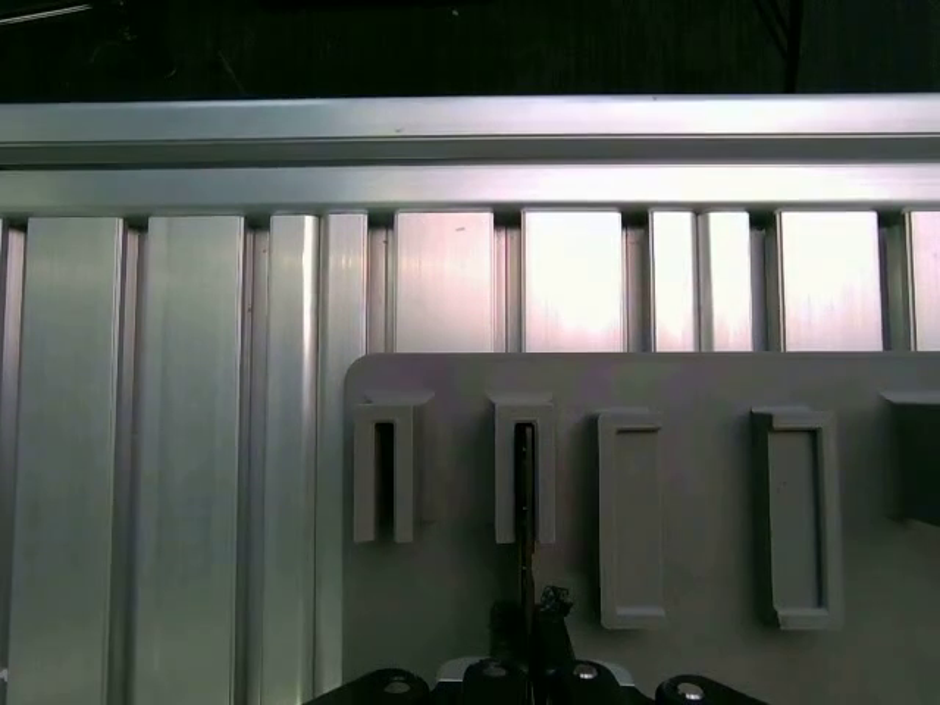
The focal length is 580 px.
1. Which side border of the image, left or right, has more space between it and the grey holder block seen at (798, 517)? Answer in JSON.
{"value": "left"}
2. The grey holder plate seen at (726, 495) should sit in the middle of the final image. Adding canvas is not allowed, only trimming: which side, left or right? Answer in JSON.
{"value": "left"}
